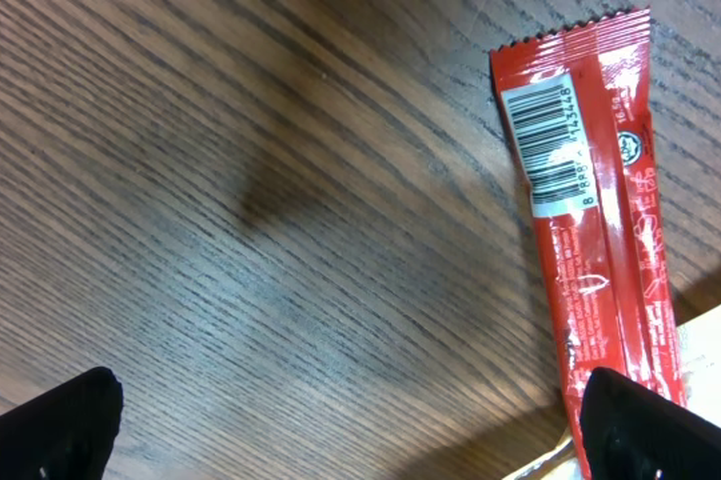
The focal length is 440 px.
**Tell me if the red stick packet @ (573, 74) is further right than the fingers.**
Yes

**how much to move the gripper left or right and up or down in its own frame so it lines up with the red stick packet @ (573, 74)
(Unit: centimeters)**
5.5 cm right, then 6.3 cm up.

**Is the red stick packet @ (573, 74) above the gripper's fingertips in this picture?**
Yes.

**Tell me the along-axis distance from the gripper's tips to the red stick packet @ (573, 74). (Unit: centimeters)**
Approx. 3.9 cm.

